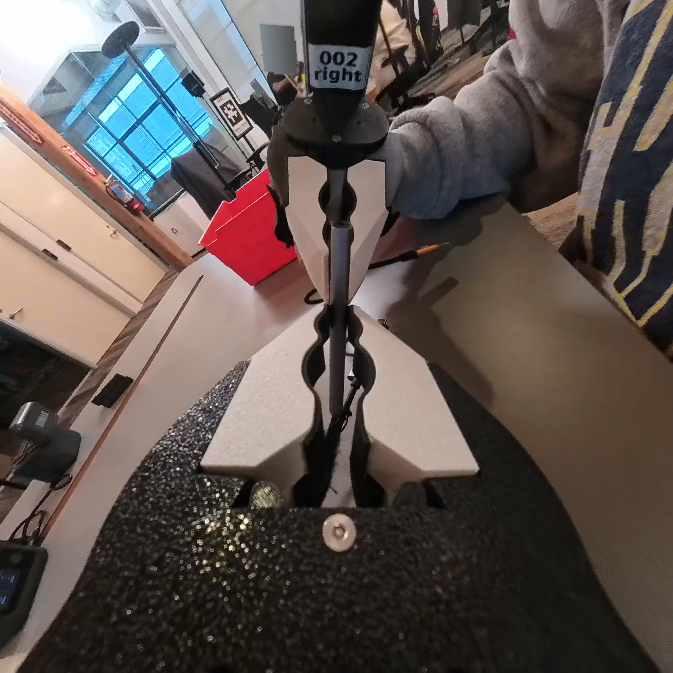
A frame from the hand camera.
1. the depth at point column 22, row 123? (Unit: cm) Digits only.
251.3
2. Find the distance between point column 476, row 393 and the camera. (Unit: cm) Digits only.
17.5
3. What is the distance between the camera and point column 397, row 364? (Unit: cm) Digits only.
9.5
